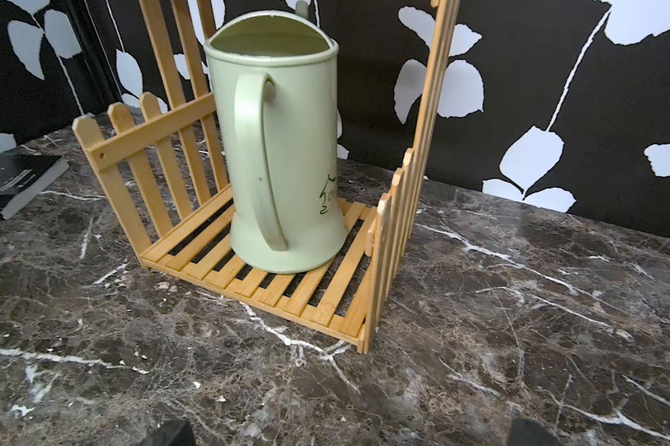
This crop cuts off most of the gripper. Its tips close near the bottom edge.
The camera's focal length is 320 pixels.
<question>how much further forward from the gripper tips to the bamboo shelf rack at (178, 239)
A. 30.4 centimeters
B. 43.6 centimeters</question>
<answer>A</answer>
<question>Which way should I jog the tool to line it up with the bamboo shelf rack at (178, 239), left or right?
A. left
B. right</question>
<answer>A</answer>
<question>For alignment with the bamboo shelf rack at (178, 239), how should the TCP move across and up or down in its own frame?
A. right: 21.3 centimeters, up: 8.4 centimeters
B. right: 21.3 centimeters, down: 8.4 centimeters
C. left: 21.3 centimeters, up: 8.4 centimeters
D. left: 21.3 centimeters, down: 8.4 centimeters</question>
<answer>D</answer>
